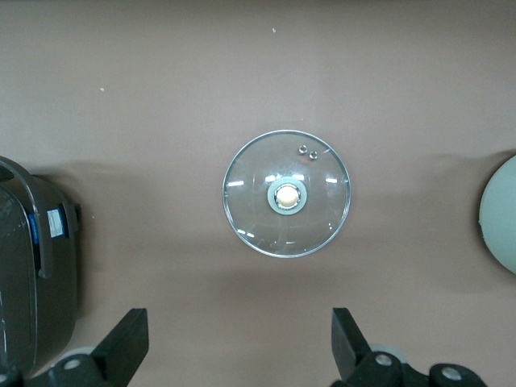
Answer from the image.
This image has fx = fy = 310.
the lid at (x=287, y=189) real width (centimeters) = 24
